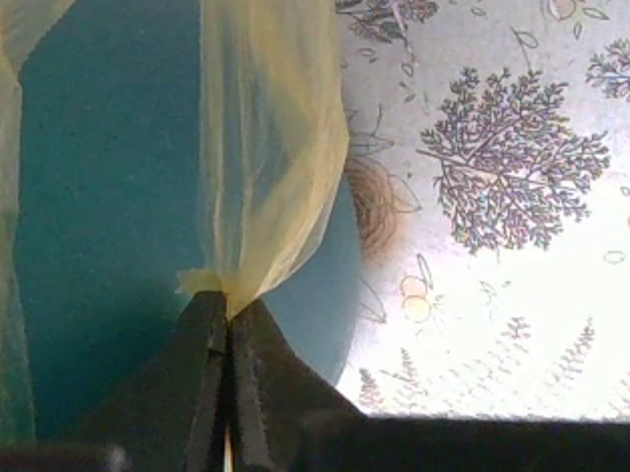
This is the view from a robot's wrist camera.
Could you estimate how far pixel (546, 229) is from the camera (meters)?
about 0.267 m

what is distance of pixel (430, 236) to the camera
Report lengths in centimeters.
about 28.2 cm

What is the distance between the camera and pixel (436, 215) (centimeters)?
about 27.9 cm

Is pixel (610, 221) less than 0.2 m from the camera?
no

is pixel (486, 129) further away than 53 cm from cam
no

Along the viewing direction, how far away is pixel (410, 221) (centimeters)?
about 28.4 cm

